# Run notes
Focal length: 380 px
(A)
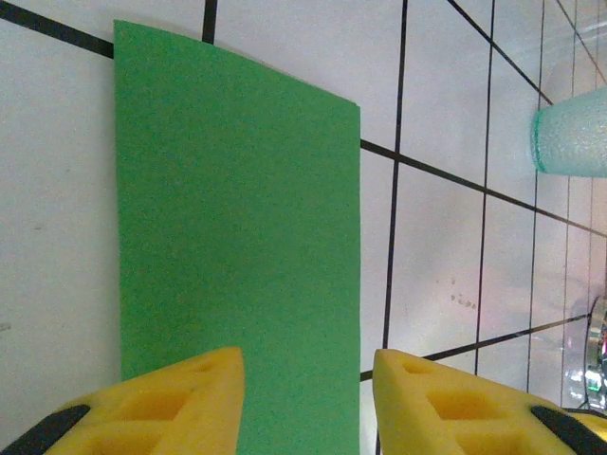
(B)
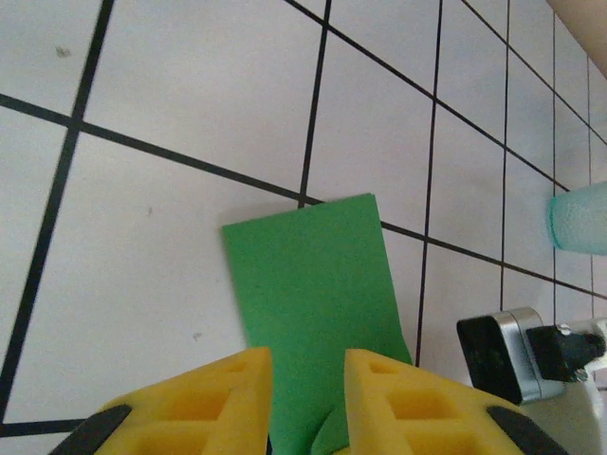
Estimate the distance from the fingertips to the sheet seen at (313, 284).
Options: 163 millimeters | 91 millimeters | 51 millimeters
91 millimeters
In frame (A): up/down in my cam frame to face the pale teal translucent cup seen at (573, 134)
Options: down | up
up
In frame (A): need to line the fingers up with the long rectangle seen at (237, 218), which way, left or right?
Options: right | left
left
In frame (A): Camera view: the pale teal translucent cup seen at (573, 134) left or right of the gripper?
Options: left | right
right
